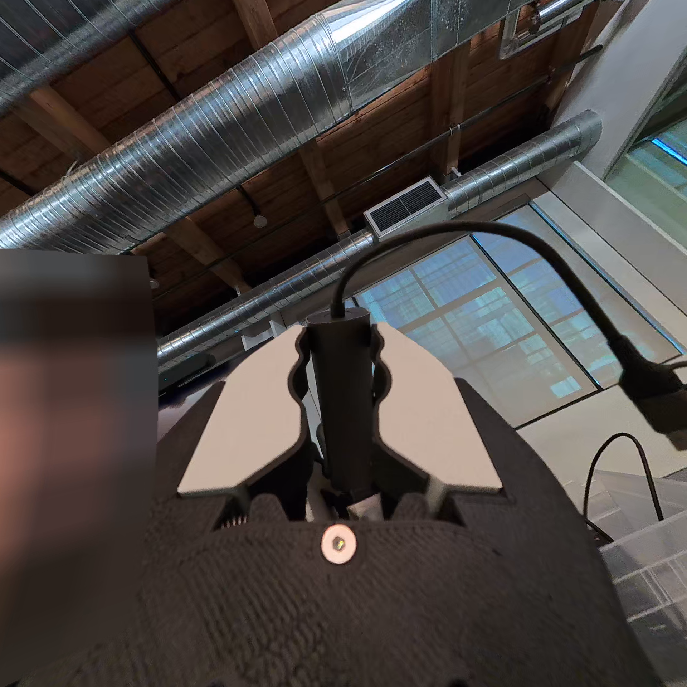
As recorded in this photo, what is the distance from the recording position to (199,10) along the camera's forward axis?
1.598 m

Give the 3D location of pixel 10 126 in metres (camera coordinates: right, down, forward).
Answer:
(-1.944, -1.271, 1.685)

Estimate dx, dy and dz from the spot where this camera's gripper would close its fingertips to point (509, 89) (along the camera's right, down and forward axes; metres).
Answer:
(1.569, -2.397, 2.580)

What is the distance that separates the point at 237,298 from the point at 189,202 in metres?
1.181

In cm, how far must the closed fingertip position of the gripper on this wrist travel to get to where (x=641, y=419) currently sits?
330.2

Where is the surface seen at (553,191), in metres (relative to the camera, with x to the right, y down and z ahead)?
(2.269, -1.639, 3.117)

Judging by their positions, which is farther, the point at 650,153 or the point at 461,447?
the point at 650,153

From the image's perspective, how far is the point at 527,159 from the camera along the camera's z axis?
2.558m

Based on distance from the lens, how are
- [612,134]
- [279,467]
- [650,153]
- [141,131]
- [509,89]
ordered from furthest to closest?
[650,153]
[509,89]
[612,134]
[141,131]
[279,467]

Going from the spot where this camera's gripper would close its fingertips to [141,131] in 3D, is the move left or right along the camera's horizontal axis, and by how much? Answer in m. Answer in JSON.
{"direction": "left", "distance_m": 1.043}

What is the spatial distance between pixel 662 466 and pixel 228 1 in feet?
13.874

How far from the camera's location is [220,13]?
1.639 m

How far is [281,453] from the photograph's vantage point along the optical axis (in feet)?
0.230

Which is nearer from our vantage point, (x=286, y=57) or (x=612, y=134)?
(x=286, y=57)

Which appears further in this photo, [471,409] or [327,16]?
[327,16]

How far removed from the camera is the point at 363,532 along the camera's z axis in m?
0.052

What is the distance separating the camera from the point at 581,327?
273.5cm

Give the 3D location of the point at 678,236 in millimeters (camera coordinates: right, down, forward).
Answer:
(2896, -926, 2491)

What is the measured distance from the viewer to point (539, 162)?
2.578m

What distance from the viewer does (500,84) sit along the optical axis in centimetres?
264.6

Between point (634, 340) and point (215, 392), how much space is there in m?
3.638

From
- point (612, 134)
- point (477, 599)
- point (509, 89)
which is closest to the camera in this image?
point (477, 599)

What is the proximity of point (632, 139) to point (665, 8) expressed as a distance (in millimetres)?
789

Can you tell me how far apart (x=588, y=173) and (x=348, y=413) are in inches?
148.64

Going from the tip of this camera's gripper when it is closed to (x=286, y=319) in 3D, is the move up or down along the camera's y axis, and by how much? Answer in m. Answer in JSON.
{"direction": "up", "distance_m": 0.280}

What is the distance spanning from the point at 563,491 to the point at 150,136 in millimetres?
2068

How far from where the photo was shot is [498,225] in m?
0.113
